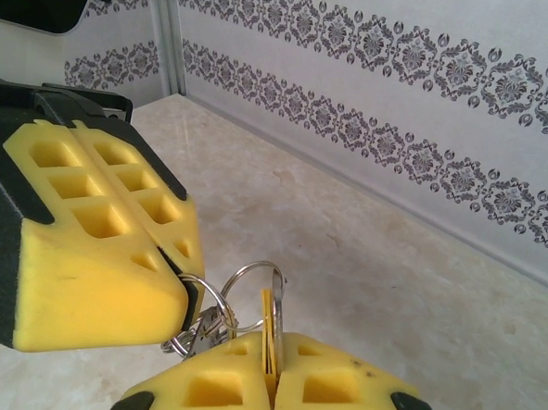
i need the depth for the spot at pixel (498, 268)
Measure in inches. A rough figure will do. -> Close to 19 inches.
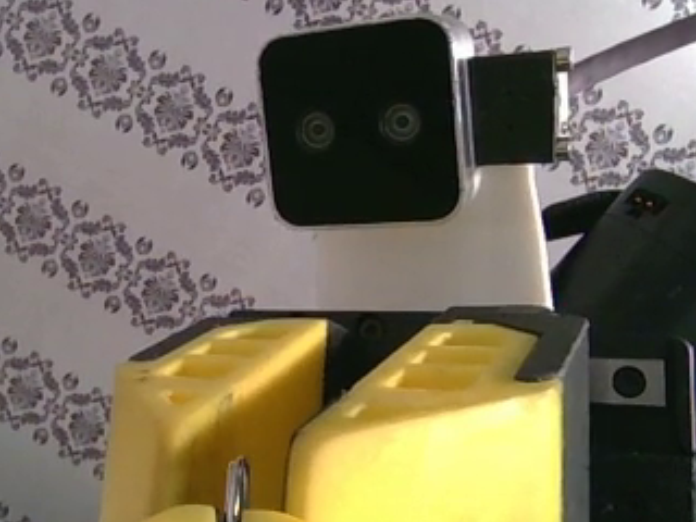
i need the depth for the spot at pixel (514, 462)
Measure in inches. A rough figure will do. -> Close to 4 inches.
